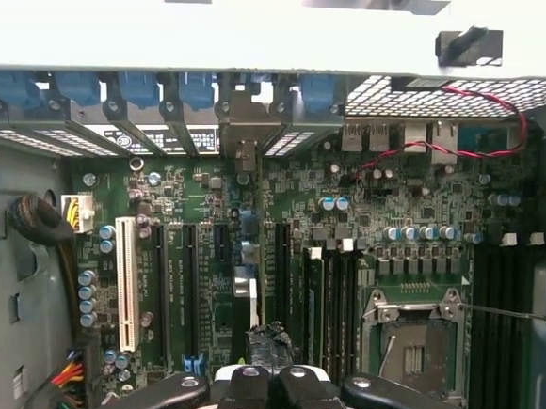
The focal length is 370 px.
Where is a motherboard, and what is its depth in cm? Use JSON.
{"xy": [345, 246], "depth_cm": 23.7}
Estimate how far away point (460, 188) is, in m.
0.259
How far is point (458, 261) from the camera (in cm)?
25.9
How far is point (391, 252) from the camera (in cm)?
25.8
